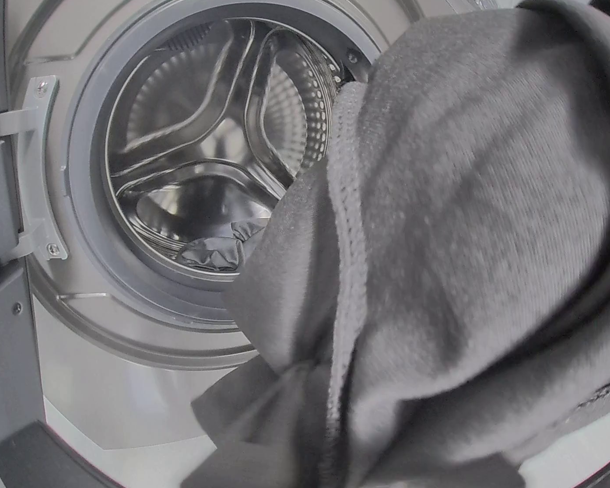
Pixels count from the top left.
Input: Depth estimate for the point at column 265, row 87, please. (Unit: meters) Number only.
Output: 0.390
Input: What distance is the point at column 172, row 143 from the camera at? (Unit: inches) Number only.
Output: 14.5
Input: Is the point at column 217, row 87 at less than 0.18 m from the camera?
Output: nope
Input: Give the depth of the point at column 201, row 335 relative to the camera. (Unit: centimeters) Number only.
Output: 24.8
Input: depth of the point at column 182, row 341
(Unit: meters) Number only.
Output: 0.240
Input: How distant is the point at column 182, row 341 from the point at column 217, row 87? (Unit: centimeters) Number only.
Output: 40.1
